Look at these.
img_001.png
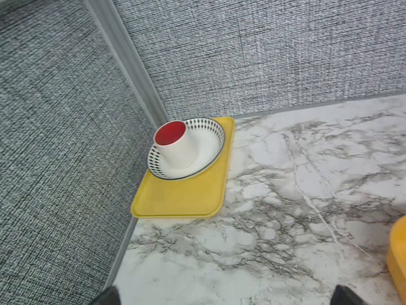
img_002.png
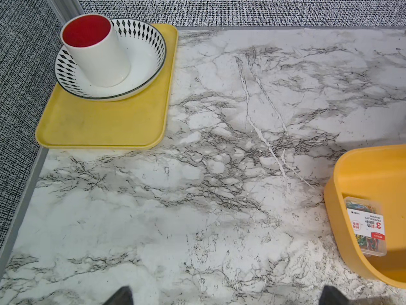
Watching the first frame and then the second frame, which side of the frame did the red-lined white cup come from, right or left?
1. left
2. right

2. right

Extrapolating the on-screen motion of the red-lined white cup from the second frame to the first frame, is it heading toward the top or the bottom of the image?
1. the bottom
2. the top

1. the bottom

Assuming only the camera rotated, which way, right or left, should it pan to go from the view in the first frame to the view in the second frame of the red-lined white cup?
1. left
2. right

2. right

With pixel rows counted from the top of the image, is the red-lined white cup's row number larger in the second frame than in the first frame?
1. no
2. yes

1. no

